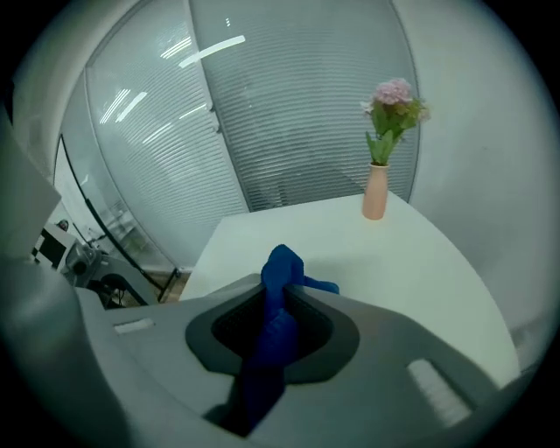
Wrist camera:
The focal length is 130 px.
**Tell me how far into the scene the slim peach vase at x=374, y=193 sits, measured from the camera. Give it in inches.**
10in

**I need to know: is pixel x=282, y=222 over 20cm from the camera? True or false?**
true

